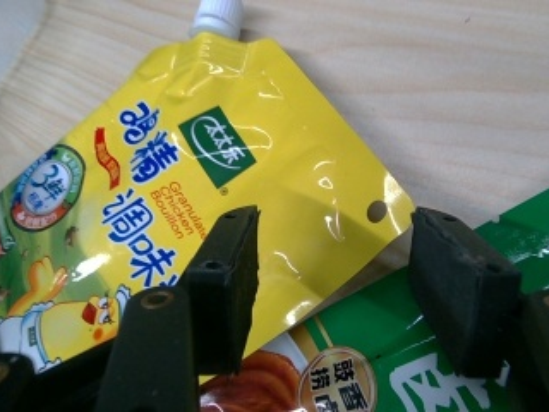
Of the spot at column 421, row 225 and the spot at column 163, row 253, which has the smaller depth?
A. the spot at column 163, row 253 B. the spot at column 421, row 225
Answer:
B. the spot at column 421, row 225
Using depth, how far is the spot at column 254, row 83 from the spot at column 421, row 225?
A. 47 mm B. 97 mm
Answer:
B. 97 mm
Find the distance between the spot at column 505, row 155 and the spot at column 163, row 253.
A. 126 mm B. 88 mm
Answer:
A. 126 mm
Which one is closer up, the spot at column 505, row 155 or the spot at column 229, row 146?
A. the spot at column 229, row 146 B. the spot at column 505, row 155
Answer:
B. the spot at column 505, row 155
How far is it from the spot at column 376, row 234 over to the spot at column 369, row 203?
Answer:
11 mm
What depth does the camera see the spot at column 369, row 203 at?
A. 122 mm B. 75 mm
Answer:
A. 122 mm
